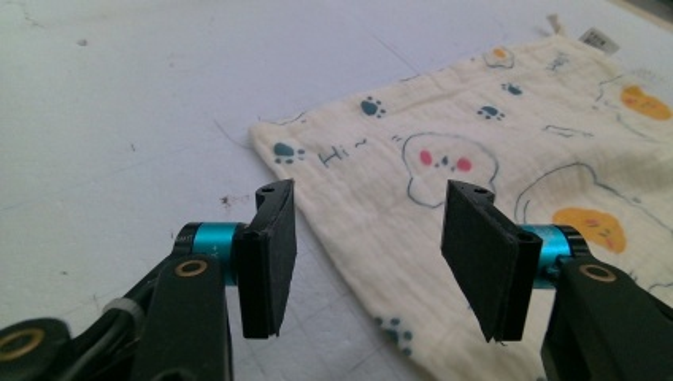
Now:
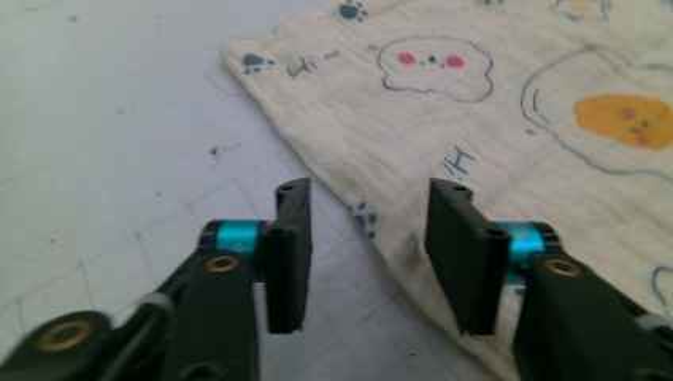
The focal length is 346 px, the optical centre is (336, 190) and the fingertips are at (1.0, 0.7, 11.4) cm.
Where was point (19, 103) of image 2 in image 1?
[26, 124]
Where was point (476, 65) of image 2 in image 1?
[482, 171]
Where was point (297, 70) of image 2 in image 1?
[328, 157]
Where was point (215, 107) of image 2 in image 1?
[227, 157]
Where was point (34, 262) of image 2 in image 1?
[45, 293]
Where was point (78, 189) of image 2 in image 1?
[91, 222]
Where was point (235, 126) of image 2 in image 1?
[245, 178]
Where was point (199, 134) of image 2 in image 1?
[211, 181]
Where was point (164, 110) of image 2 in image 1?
[177, 152]
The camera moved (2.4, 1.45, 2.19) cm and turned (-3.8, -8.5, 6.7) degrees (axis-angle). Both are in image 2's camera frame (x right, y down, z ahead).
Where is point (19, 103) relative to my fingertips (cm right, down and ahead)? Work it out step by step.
Same point in image 1: (26, 124)
Lens distortion: small
With the camera's turn undone = (26, 124) rotated by (3.8, 8.5, -6.7) degrees = (100, 139)
Parallax in x = 100 - 19 = 81 px
Pixels from centre = 100 - 336 = -236 px
Depth = (focal length · move right - pixels from centre · move ahead) / parallax = (346 · 2.4 - (-236) · 2.19) / 81 = (830.4 - (-516.84)) / 81 = 1347.24 / 81 = 16.6 cm
Right of the camera ≈ -15.4 cm
Down from the camera ≈ -4.2 cm
Offset = (right, down, depth) - fingertips = (-15.4, -4.2, 16.6) - (1.0, 0.7, 11.4) = (-16.4, -4.9, 5.2) cm
Between the fingers? no
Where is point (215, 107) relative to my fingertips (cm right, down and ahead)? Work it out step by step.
Same point in image 1: (227, 157)
Lens distortion: small
With the camera's turn undone = (227, 157) rotated by (3.8, 8.5, -6.7) degrees = (276, 145)
Parallax in x = 276 - 215 = 61 px
Pixels from centre = 276 - 336 = -60 px
Depth = (focal length · move right - pixels from centre · move ahead) / parallax = (346 · 2.4 - (-60) · 2.19) / 61 = (830.4 - (-131.4)) / 61 = 961.8 / 61 = 15.8 cm
Right of the camera = (x - centre x) · depth / focal length = (215 - 336) · 15.8 / 346 = -5.5 cm
Down from the camera = (y - centre y) · depth / focal length = (107 - 190) · 15.8 / 346 = -3.8 cm
Offset = (right, down, depth) - fingertips = (-5.5, -3.8, 15.8) - (1.0, 0.7, 11.4) = (-6.5, -4.5, 4.4) cm
Between the fingers? no
